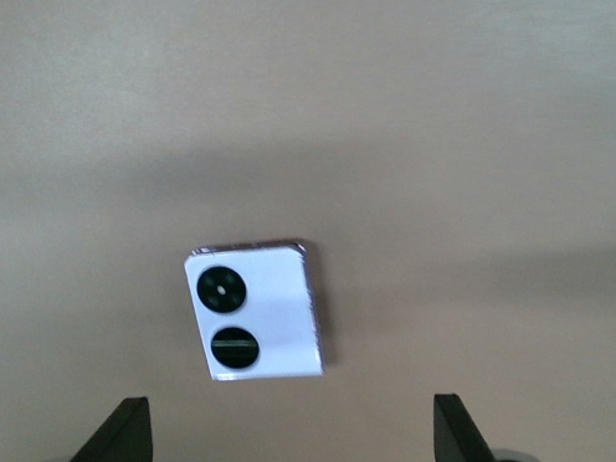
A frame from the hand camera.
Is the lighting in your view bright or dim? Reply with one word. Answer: Dim
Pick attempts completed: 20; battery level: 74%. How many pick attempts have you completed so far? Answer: 20 pick attempts
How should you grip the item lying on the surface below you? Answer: Gently by its edges, avoiding the lenses
Give the distance from the end effector fingertips to the phone near (253, 308). Report lengths in millimeters. Answer: ~128 millimetres.
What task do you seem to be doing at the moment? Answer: I seem to be positioning my open gripper to pick up the white phone-like object.
